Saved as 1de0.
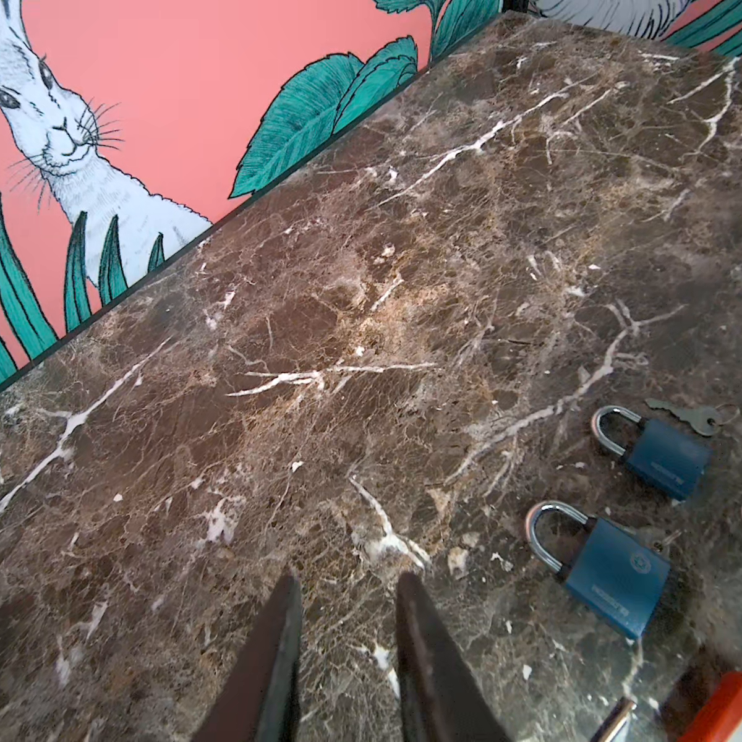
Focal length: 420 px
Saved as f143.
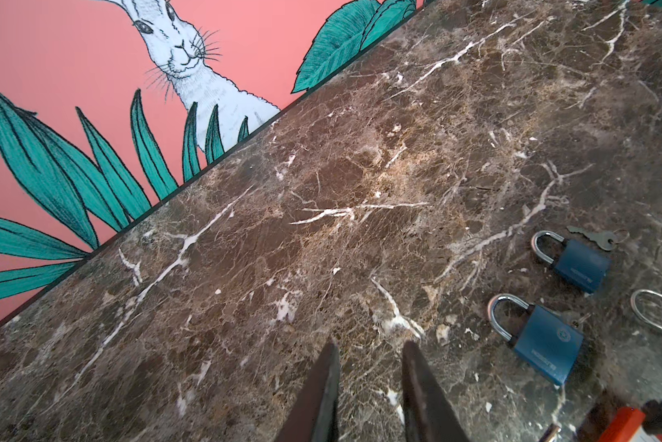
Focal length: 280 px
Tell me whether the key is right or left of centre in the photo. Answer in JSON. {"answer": "right"}
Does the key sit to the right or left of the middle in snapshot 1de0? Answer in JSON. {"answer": "right"}
